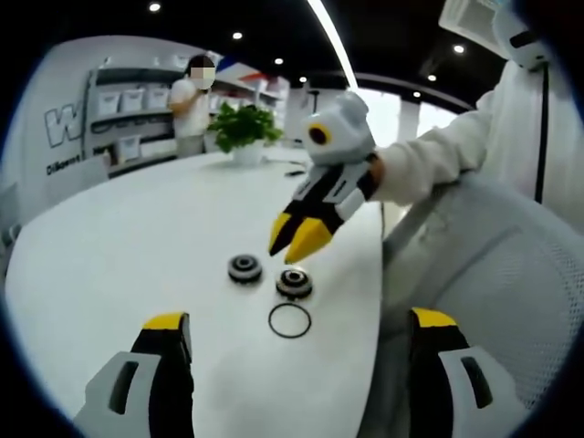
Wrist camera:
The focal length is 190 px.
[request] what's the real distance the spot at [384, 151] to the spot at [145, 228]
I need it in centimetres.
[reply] about 44.0 cm
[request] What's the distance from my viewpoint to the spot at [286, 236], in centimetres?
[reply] about 20.9 cm
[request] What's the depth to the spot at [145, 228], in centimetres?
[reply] about 29.8 cm
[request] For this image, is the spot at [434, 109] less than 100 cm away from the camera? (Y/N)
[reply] N
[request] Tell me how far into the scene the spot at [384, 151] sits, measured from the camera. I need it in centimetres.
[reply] about 24.1 cm
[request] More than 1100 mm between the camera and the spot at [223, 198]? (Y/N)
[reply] N
